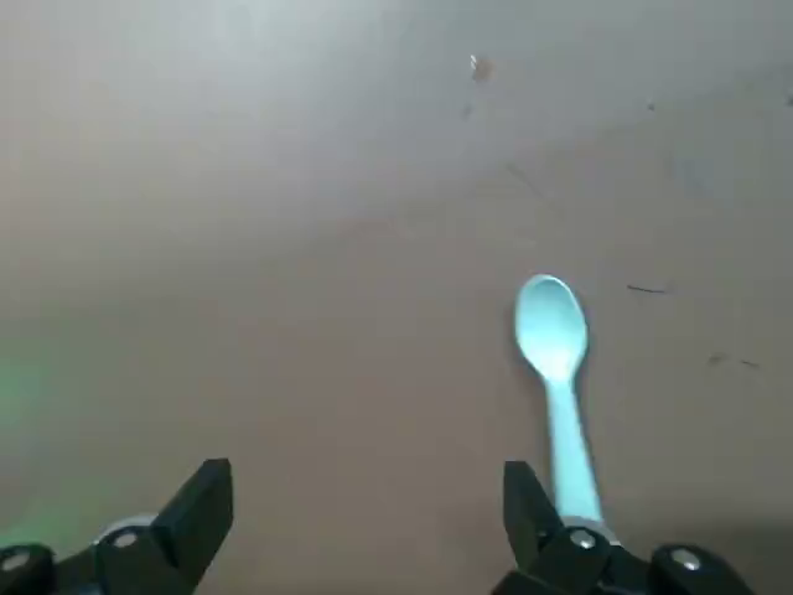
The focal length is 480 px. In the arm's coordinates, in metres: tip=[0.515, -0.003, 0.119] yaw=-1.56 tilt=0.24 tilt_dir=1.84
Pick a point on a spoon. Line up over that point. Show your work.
Spoon: pixel (549, 315)
Spot straight below the gripper: (431, 361)
Offset right in the image ≈ 0.061 m
Offset up in the image ≈ 0.029 m
Image right, in the arm's axes = (cos(yaw), sin(yaw)) = (cos(-1.56), sin(-1.56)) = (0.011, -1.000)
Image up, in the arm's axes = (-sin(yaw), cos(yaw)) = (1.000, 0.011)
Move = offset right · image right + offset up · image up = 0.061 · (0.011, -1.000) + 0.029 · (1.000, 0.011) = (0.030, -0.061) m
Goal = tip + move = (0.515, -0.003) + (0.030, -0.061) = (0.545, -0.064) m
Distance to move = √(0.030² + (-0.061)²) = 0.068 m
Lined up before moving (within 0.02 m)? 0.068 ≥ 0.02, so no
